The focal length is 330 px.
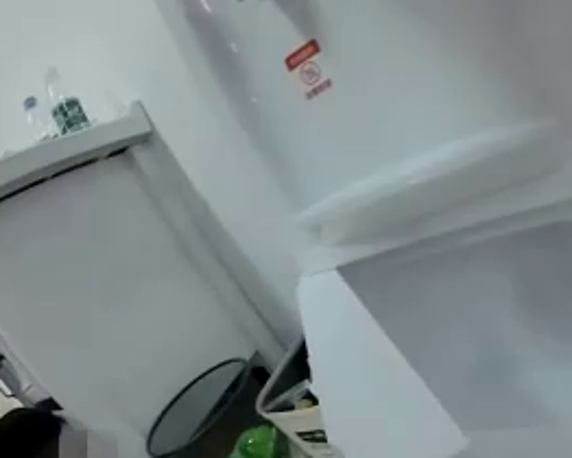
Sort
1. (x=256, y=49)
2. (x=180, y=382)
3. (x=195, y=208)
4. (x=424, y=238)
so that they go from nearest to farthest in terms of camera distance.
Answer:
(x=424, y=238) < (x=256, y=49) < (x=180, y=382) < (x=195, y=208)

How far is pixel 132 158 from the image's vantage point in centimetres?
74.2

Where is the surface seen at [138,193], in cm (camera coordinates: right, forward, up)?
(-30.9, 73.6, 8.1)

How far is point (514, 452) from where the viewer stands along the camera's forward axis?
0.294 m

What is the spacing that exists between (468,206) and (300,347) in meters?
0.492

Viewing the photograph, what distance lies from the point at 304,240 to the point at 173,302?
48.7 cm

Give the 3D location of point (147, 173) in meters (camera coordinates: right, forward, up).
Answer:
(-0.293, 0.746, 0.122)

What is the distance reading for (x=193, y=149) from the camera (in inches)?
27.65

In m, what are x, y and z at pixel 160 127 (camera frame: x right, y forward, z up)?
(-0.258, 0.717, 0.208)

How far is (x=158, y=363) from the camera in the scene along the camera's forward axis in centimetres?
62.9

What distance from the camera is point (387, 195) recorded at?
0.222m

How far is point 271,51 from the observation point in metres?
0.287

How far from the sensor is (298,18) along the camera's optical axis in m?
0.265

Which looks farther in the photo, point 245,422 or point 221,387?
point 221,387

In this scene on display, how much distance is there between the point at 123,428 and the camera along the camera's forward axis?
0.524 meters

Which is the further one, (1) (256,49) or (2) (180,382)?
(2) (180,382)

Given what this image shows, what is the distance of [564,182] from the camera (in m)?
0.168

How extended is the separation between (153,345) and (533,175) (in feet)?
2.205

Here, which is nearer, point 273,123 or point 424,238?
point 424,238

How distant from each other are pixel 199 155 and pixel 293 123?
0.442 meters

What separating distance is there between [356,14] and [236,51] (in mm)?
111

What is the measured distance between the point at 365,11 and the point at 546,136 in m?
0.156

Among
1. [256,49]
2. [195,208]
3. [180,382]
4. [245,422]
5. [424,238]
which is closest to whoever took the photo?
[424,238]
